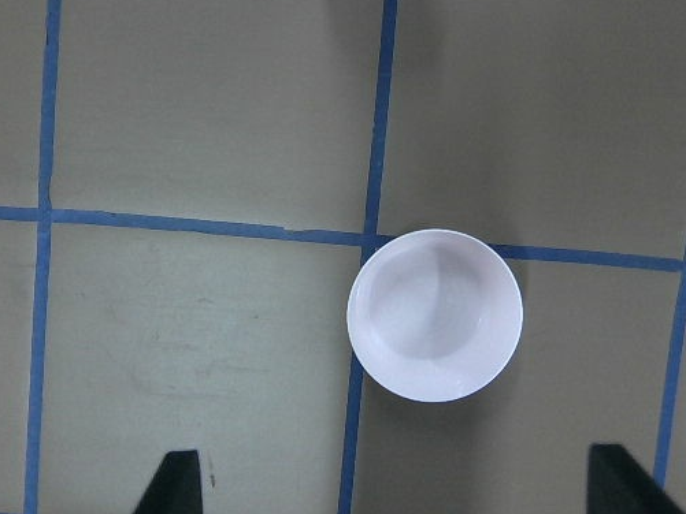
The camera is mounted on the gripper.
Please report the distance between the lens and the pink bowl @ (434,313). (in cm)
47.6 cm.
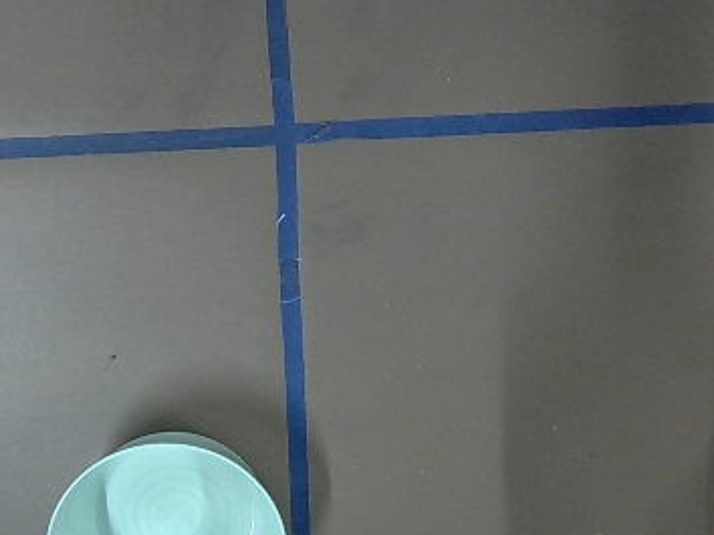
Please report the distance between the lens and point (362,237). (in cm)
47.4 cm.
